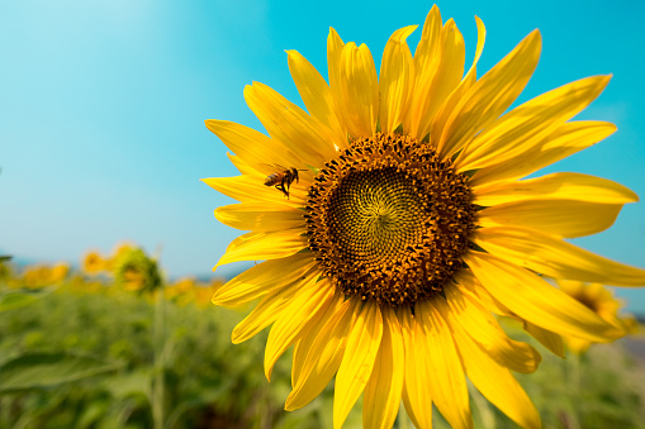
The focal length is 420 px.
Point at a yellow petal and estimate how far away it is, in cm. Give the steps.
Location: (555, 190)
Endpoints: (473, 191), (632, 191)
Size in pixels = 632 - 473 = 159 px
Real size ≈ 6.8 cm
Distance from the camera = focal length × real size / size in pixels = 420 × 6.8 / 159 = 18.0 cm
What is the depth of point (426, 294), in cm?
22.3
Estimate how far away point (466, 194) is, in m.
0.215
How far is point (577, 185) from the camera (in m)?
0.178
